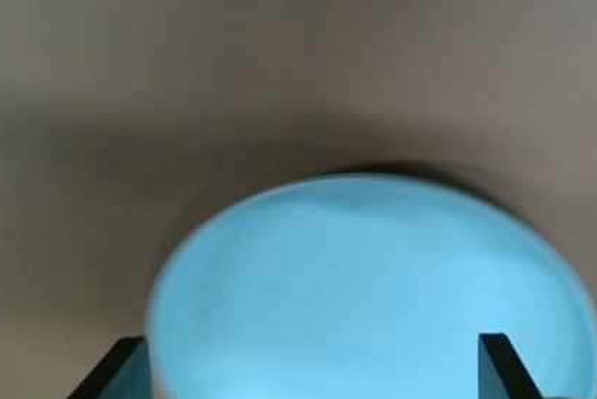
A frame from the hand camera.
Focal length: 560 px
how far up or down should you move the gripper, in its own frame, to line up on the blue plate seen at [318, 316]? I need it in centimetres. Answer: down by 3.5 centimetres
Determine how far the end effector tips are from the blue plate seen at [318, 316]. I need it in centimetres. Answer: 10.2 centimetres
